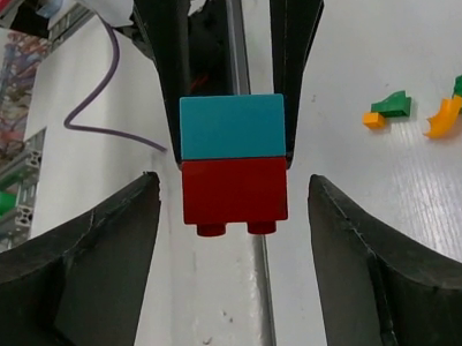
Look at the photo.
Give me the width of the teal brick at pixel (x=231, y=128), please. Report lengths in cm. It's about 1.9cm across.
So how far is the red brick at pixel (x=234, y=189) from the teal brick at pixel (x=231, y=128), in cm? approx 1.8cm
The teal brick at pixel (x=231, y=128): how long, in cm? 3.1cm.
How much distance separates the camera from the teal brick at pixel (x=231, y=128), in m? I'd estimate 0.133m.
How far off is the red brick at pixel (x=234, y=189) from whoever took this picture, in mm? Looks like 132mm.
